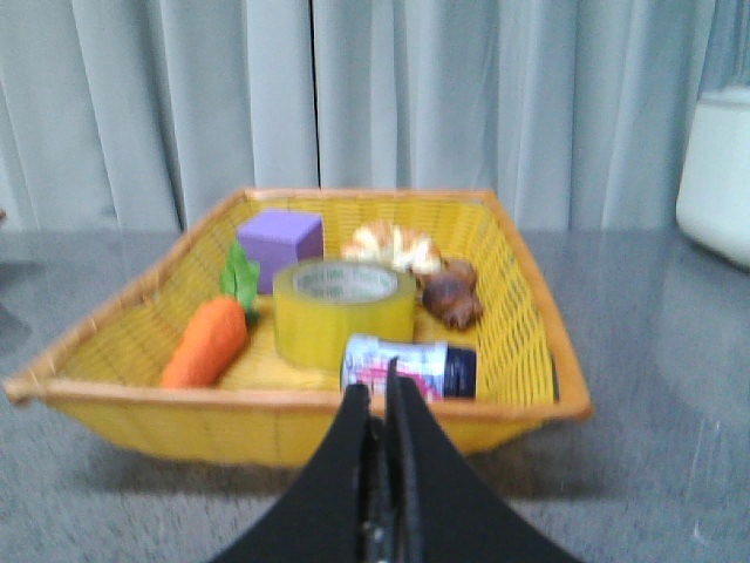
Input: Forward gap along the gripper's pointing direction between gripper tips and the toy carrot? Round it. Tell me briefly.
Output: About 0.27 m along the axis.
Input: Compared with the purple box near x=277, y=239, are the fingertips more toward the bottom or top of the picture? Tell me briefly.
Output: The fingertips are closer to the bottom edge than the purple box near x=277, y=239.
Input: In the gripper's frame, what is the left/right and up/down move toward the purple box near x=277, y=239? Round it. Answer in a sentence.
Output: It's 0.09 m left and 0.08 m down in the gripper's frame.
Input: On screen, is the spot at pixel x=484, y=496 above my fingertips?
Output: No.
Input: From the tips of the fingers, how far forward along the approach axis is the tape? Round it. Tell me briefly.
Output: 0.27 m from the fingertips.
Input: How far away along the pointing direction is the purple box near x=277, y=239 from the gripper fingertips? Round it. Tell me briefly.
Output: About 0.38 m.
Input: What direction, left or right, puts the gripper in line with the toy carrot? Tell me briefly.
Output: Easy: left.
